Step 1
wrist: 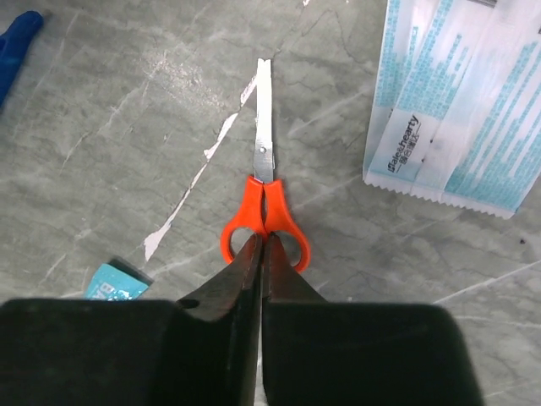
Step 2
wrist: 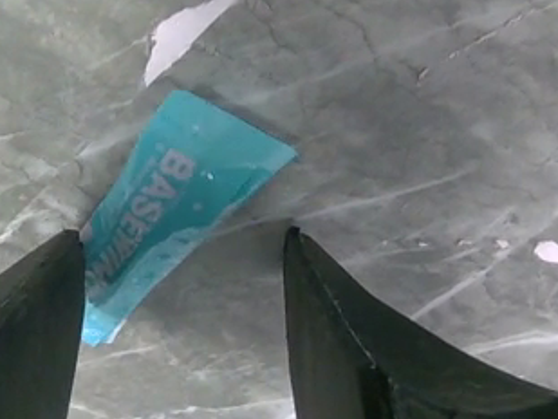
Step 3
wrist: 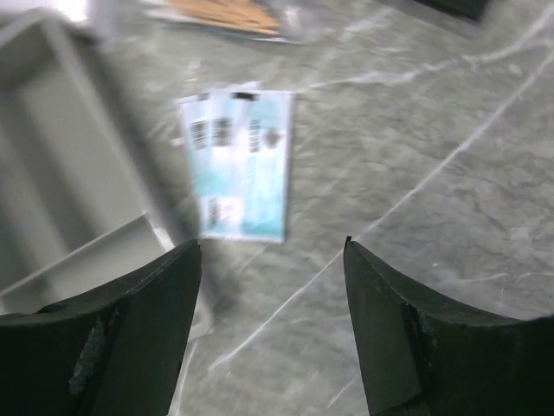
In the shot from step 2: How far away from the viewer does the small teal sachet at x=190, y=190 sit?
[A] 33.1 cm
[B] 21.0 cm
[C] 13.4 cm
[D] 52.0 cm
C
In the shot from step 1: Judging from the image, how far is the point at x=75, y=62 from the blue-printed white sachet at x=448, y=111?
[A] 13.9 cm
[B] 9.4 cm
A
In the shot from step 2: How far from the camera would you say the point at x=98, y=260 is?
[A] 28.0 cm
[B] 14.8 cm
B
